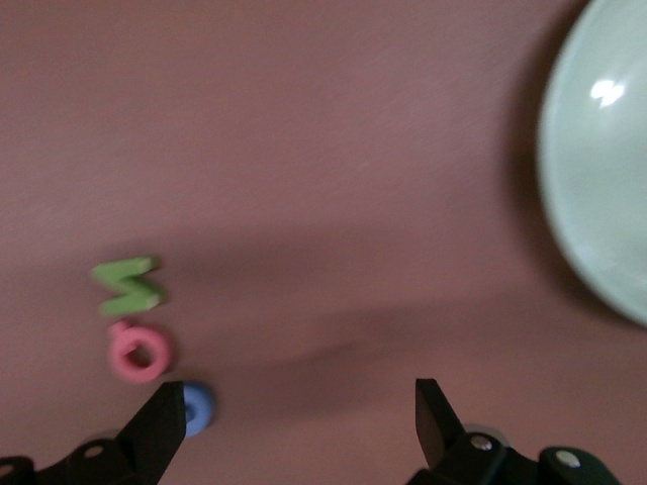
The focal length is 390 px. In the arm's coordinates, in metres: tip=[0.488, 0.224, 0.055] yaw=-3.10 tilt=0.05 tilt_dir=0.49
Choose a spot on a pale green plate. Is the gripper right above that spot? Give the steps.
Pale green plate: pixel (593, 115)
Going straight down, the gripper lands at: (310, 334)
Offset right in the picture ≈ 0.145 m
Offset up in the picture ≈ 0.117 m
Picture right, in the arm's axes = (cos(yaw), sin(yaw)) = (cos(-3.10), sin(-3.10)) = (-0.999, -0.042)
Picture up, in the arm's axes = (-sin(yaw), cos(yaw)) = (0.042, -0.999)
Move = offset right · picture right + offset up · picture up = 0.145 · (-0.999, -0.042) + 0.117 · (0.042, -0.999) = (-0.140, -0.123) m
Goal = tip + move = (0.488, 0.224) + (-0.140, -0.123) = (0.348, 0.101) m
Length of the move = √((-0.140)² + (-0.123)²) = 0.186 m
Lined up (within 0.02 m)? 0.186 ≥ 0.02, so no
